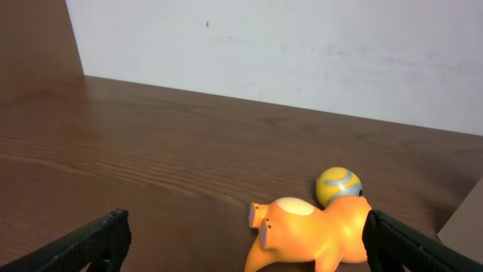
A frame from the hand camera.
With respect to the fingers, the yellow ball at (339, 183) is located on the right.
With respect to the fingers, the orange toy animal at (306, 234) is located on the right.
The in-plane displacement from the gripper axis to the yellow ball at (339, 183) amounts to 11.9cm to the right and 11.2cm down.
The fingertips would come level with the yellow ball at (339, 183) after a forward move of 17.3cm.
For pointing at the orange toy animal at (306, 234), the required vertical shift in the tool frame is down.
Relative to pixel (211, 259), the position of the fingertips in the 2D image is higher.
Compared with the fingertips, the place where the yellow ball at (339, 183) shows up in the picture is higher.
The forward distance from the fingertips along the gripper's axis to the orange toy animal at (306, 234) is 8.8cm.
